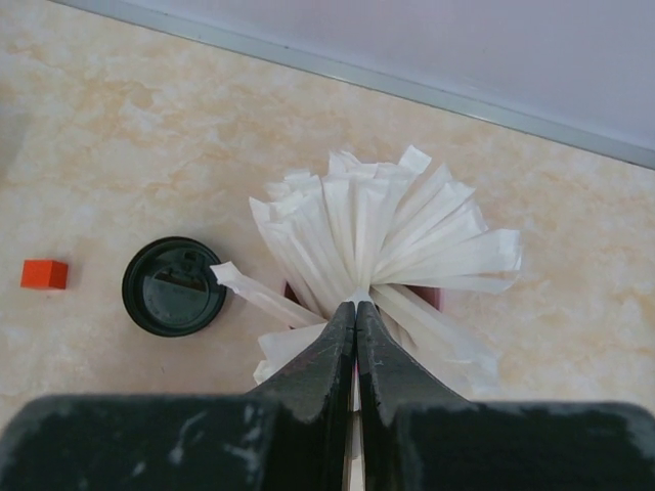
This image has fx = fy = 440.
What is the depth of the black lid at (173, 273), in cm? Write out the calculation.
Actual size ~ 9.1 cm
Endpoints: (173, 237), (173, 336)
Apparent size = 336 - 237 = 99 px
Depth = focal length * actual size / apparent size = 440 * 9.1 / 99 = 40.4 cm
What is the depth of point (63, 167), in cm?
44.4
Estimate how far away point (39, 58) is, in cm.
46.7
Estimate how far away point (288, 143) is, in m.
0.473
